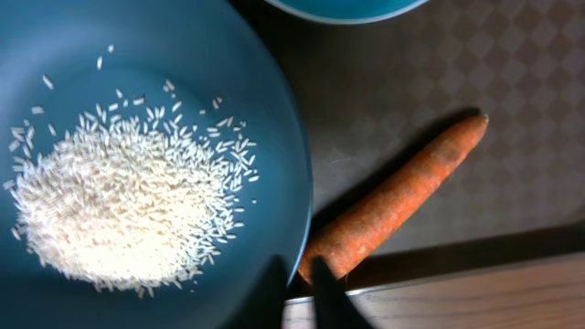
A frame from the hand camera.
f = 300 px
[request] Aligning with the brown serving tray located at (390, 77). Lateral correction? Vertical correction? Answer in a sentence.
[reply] It needs 5.4 cm right and 4.4 cm up.
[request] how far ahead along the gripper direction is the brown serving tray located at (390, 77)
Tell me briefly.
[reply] Roughly 9.9 cm.
